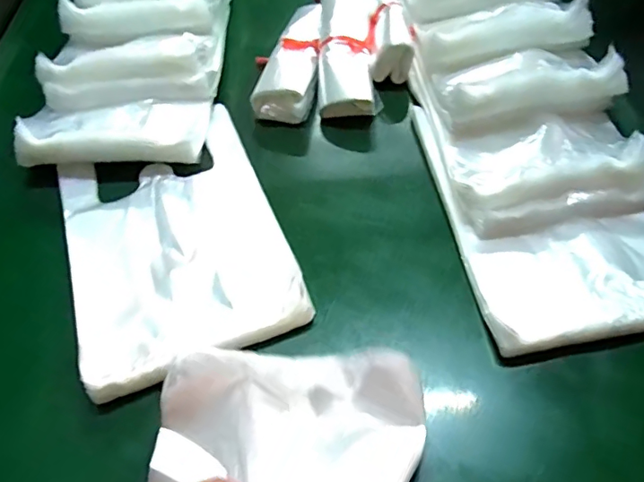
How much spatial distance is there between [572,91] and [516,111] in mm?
59

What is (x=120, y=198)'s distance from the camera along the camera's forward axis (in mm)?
560

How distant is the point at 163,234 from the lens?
20.47 inches

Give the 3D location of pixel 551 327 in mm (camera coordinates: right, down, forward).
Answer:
(188, 71, 402)

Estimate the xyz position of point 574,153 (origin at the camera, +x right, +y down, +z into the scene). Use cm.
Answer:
(23.3, -8.1, 45.5)

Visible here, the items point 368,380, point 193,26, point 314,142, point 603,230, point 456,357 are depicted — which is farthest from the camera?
point 193,26

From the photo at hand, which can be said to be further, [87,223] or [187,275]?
[87,223]

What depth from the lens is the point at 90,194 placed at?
1.846 feet

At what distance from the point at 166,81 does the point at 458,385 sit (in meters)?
0.460

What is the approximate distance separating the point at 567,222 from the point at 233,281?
0.324m

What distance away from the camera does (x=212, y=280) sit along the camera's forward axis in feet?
1.556

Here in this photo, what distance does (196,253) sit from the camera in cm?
49.7

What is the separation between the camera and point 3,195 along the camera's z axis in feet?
1.920

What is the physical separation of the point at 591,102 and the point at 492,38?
0.131 meters

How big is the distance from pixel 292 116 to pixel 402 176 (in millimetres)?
149

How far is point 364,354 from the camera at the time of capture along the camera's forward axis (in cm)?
38.3

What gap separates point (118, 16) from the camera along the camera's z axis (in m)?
0.652

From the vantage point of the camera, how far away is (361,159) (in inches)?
22.88

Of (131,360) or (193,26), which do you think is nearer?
(131,360)

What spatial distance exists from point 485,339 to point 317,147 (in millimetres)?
297

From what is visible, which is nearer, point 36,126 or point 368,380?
point 368,380

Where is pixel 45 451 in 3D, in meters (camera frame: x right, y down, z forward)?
(-0.260, 0.199, 0.489)

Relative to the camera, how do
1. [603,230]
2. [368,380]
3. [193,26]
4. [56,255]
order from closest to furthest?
[368,380]
[603,230]
[56,255]
[193,26]
